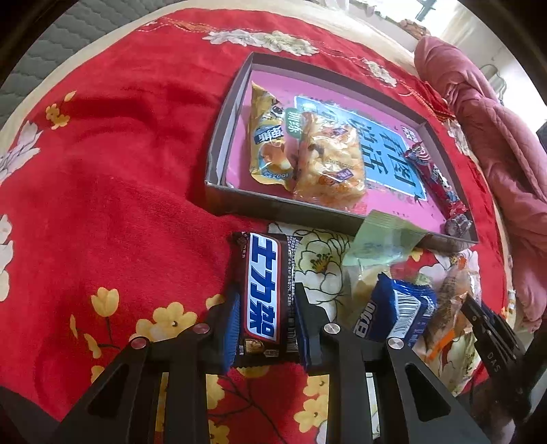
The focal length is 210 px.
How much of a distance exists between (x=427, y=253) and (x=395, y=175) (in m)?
0.092

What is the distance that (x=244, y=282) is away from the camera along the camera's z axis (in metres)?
0.105

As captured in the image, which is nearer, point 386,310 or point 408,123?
point 386,310

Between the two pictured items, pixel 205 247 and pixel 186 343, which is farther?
pixel 205 247

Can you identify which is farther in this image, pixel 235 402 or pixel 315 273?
pixel 315 273

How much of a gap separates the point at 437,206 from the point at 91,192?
0.344 meters

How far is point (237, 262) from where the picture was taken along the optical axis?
123 mm

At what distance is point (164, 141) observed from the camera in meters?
0.148

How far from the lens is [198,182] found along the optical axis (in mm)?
141

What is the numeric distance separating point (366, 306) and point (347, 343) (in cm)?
5.9

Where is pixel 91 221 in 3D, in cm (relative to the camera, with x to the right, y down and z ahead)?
(-11.5, -0.8, 10.0)

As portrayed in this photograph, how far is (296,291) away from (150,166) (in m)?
0.136

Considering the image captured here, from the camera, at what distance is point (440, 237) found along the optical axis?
0.477 ft

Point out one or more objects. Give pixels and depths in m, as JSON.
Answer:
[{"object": "dark chocolate bar", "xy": [263, 297], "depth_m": 0.103}]

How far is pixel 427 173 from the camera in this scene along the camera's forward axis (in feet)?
0.657

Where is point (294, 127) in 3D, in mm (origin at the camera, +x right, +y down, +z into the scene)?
(24, -104, 185)

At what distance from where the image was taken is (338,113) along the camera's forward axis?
21.5cm

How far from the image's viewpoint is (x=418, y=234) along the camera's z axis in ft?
0.448
